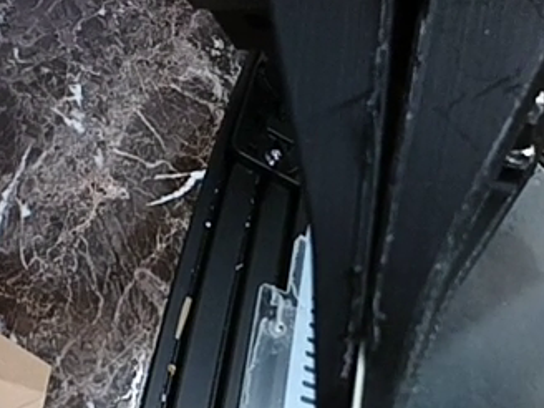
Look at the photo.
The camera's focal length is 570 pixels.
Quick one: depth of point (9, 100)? 35.1 centimeters.
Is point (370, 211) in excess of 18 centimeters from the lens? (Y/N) N.
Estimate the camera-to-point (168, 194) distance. 38.3 centimeters.
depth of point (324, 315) 8.3 centimeters.
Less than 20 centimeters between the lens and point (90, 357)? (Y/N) N.
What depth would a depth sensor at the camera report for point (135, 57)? 43.4 centimeters.
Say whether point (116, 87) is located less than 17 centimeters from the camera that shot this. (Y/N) N.
